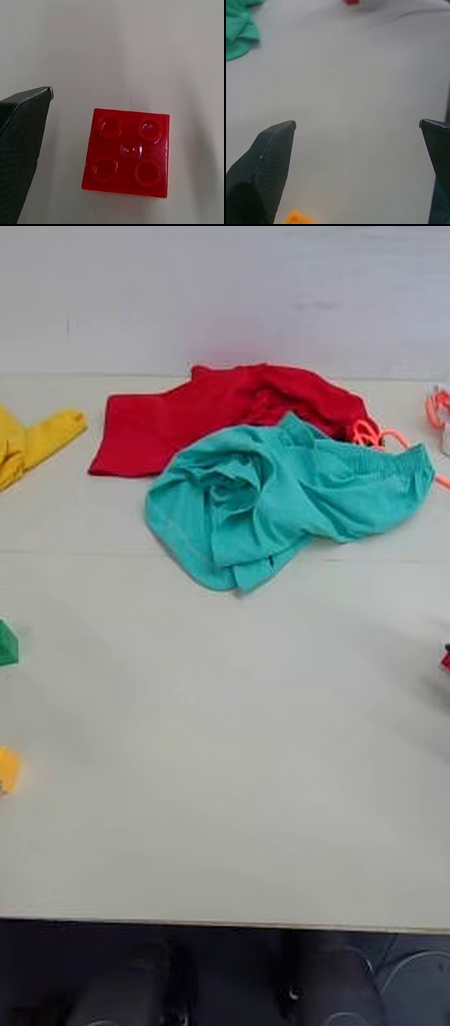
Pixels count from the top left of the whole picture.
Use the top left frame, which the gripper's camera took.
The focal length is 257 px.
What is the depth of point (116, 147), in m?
0.095
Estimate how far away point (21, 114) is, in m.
0.072
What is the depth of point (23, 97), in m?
0.080
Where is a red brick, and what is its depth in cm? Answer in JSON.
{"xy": [126, 153], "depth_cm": 9.3}
